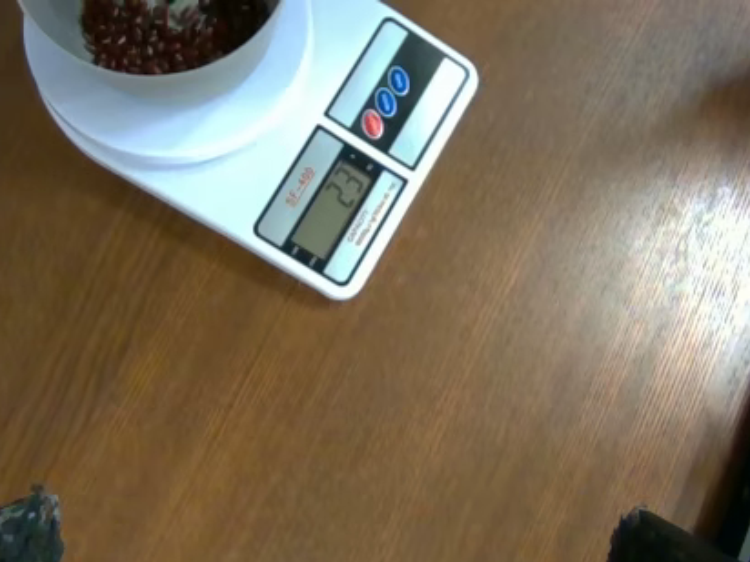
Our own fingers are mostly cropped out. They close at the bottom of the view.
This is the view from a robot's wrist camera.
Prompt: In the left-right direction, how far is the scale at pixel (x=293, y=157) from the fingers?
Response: left 2.6 centimeters

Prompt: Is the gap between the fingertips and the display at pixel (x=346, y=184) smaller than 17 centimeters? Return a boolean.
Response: false

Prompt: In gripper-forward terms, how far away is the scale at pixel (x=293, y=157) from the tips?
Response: about 24.0 centimeters

